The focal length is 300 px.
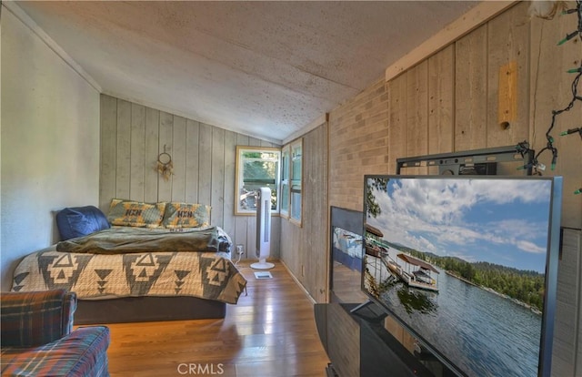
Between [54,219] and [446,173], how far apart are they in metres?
3.74

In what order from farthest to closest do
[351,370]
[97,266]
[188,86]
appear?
[188,86]
[97,266]
[351,370]

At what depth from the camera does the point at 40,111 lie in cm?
289

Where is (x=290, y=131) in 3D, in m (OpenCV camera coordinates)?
(-0.01, -0.79, 4.17)

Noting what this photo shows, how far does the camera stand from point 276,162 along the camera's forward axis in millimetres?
5234

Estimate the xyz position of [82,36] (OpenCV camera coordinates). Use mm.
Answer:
(-1926, -1397, 2766)

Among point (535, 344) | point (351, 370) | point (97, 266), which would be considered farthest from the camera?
point (97, 266)

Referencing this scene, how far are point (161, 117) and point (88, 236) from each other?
2206mm

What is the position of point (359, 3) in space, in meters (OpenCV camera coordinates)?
(0.29, -0.78, 1.26)

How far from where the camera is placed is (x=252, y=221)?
16.8ft

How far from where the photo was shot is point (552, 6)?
756 millimetres

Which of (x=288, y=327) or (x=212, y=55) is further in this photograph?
(x=288, y=327)

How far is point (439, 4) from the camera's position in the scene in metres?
1.17

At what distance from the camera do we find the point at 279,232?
5152 millimetres

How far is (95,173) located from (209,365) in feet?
11.6

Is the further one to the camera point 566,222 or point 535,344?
point 566,222

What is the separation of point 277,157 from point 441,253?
14.4ft

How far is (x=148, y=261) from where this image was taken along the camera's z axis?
2.77 metres

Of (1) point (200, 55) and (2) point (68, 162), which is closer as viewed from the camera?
(1) point (200, 55)

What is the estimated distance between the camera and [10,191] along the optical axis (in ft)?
8.14

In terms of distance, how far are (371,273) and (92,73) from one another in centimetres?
423

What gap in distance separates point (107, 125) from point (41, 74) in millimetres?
1713

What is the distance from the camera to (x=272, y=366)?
6.92ft
